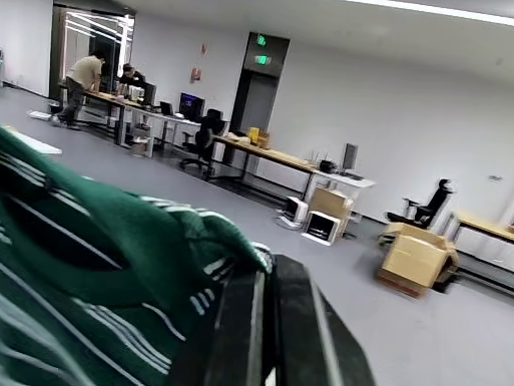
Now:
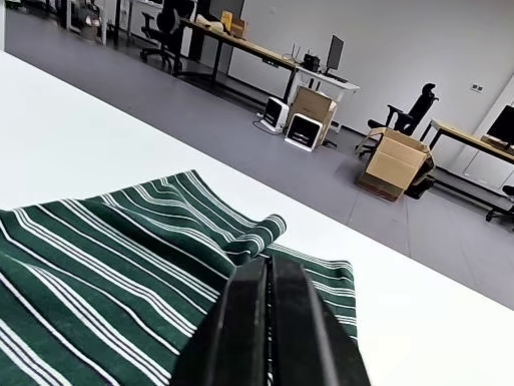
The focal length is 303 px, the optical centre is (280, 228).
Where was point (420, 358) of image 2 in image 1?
out of view
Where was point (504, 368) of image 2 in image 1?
out of view
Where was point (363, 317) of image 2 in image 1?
out of view
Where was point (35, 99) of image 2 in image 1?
hidden
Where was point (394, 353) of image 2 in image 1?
out of view
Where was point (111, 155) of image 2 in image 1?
out of view
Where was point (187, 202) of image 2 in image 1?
out of view
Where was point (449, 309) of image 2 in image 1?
out of view
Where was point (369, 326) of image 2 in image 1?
out of view
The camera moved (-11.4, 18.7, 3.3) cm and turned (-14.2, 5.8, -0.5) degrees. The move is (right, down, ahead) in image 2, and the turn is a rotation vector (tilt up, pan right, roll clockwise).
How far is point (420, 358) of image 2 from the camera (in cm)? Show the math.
Same point in image 1: out of view, so can't triangulate
Depth ≈ 26.6 cm
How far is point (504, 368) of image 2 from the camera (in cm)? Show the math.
Same point in image 1: out of view, so can't triangulate
Depth ≈ 29.1 cm
